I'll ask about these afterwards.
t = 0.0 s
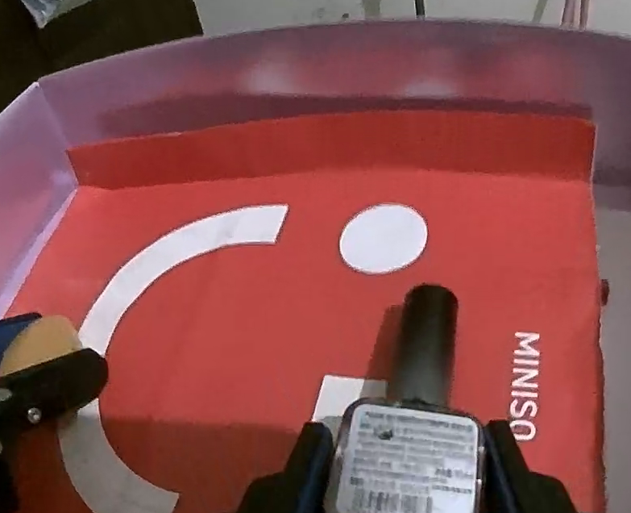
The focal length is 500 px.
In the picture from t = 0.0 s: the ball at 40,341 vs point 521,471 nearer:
Point 521,471
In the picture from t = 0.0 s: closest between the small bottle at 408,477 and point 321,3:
The small bottle at 408,477
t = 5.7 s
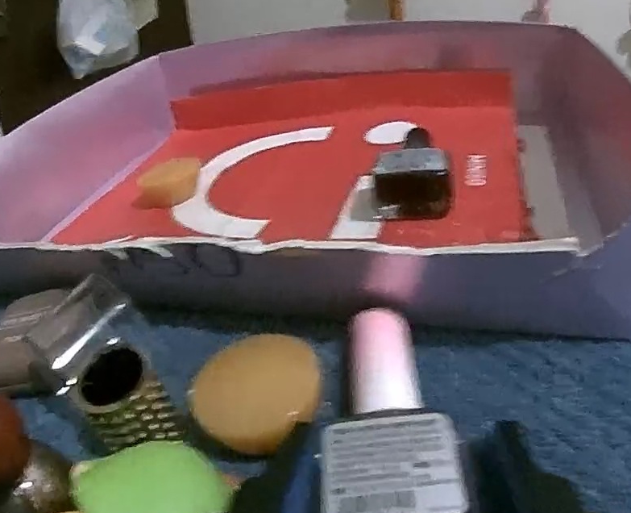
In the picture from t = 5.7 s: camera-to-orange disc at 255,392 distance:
5 inches
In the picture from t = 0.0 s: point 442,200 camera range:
7 inches
